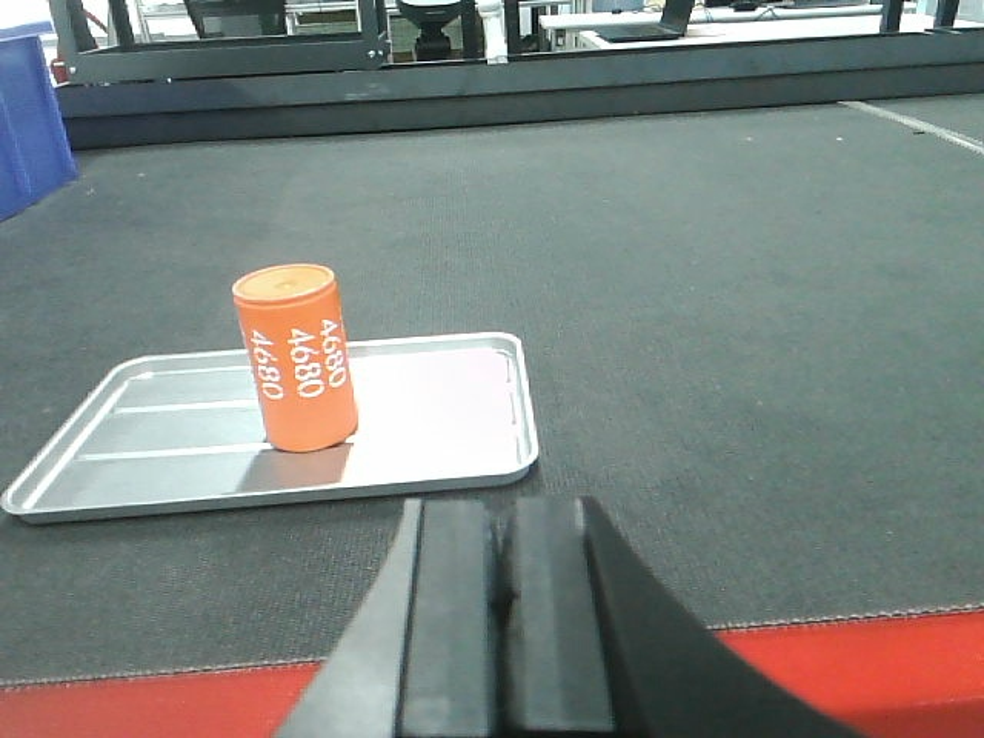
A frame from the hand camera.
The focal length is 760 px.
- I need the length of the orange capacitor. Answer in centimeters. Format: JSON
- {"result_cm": 8.9}
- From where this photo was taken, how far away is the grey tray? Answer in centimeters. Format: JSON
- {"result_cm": 38.7}
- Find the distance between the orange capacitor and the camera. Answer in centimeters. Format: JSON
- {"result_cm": 33.8}
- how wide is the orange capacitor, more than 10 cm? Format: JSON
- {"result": false}
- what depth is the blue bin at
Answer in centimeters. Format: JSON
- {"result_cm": 80.8}
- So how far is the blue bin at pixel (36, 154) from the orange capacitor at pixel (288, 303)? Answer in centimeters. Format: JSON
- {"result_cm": 63.7}
